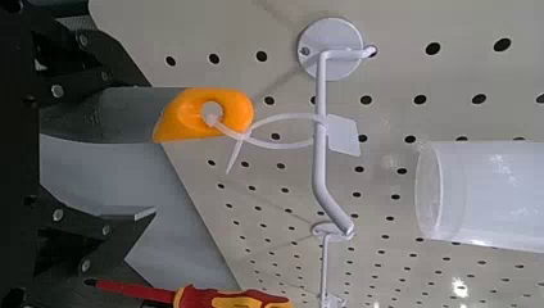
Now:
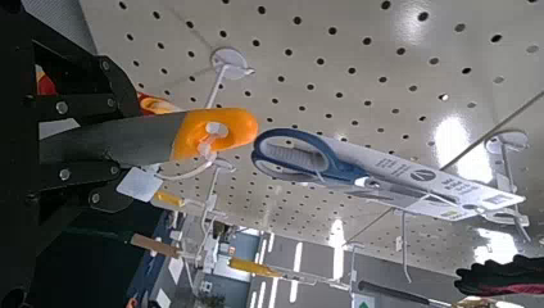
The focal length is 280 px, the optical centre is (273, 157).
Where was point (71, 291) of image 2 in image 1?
out of view
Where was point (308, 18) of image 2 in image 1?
[407, 194]
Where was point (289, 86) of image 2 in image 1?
[395, 241]
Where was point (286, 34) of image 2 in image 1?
[385, 206]
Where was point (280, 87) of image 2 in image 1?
[385, 242]
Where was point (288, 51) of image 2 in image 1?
[389, 218]
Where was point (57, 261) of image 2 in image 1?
out of view
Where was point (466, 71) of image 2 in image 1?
out of view
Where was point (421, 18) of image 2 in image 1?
out of view
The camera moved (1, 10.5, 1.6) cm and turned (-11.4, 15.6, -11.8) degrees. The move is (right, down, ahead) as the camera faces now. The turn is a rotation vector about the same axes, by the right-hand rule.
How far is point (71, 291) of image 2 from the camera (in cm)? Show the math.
Same point in image 1: out of view, so can't triangulate
Depth by eye ≈ 134.9 cm
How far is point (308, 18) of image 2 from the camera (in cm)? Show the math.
Same point in image 1: (407, 194)
Lens distortion: small
Corrected for the turn = (407, 194) rotated by (11.4, -15.6, 11.8) degrees = (318, 154)
Shift in y = 154 - 18 = 136 px
Pixels from centre = 154 - 157 = -3 px
Depth = (focal length * move down - pixels from centre * move ahead) / shift = (280 * 10.5 - (-3) * 1.6) / 136 = (2940 - (-4.8)) / 136 = 2944.8 / 136 = 21.7 cm
